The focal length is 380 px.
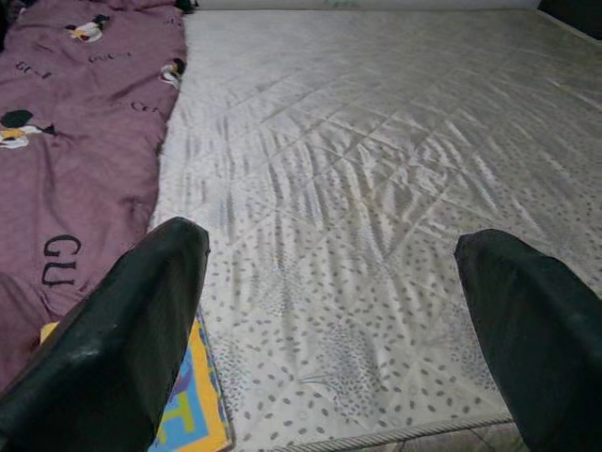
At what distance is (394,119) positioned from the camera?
818 mm

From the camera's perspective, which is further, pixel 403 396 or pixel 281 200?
pixel 281 200

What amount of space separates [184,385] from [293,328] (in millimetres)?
136

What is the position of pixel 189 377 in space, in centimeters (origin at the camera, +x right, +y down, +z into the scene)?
(-11.9, 16.5, 40.7)

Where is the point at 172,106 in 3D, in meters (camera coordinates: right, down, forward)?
(-0.272, -0.244, 0.805)

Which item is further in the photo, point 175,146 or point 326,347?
point 175,146

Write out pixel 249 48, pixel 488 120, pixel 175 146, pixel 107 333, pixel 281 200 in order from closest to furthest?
1. pixel 107 333
2. pixel 281 200
3. pixel 175 146
4. pixel 488 120
5. pixel 249 48

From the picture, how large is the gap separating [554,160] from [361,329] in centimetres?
56.0

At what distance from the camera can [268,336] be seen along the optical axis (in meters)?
0.453

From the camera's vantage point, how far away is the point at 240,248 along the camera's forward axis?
547mm

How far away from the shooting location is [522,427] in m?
0.075

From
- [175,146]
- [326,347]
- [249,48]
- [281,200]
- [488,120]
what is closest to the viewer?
[326,347]

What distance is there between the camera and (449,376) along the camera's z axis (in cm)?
42.6

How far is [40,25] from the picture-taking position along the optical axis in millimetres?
978

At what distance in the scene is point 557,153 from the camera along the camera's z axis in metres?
0.757

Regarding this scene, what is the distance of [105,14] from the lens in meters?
1.040

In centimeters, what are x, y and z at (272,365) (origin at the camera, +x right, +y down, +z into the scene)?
(-3.3, 16.0, 42.8)

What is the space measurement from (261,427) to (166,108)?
639mm

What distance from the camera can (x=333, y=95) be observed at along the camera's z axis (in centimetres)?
88.0

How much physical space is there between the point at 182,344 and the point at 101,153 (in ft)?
2.145

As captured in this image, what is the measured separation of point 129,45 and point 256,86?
0.345 meters

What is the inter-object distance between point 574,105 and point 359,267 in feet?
2.522

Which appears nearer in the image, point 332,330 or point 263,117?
point 332,330
